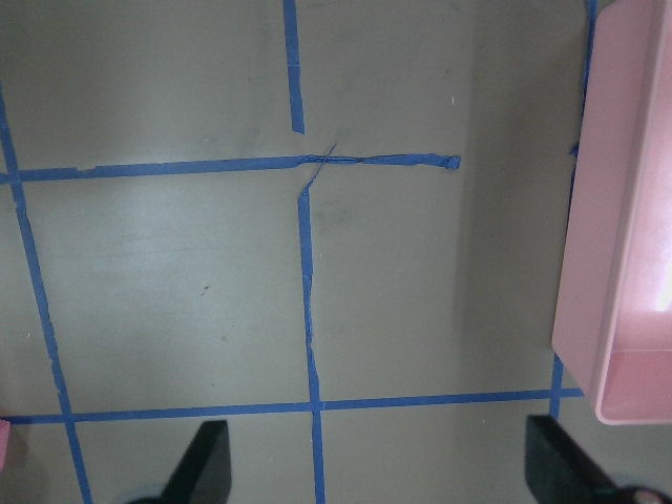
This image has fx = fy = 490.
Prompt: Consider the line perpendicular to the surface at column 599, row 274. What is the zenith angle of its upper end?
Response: 85°.

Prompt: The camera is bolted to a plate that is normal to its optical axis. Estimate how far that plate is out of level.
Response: 16°.

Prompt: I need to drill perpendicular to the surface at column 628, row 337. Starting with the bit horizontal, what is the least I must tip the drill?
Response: 90°.

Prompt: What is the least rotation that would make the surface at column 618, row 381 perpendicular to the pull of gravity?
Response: 88°.

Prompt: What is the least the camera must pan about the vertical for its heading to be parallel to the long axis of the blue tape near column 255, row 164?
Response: 89°.

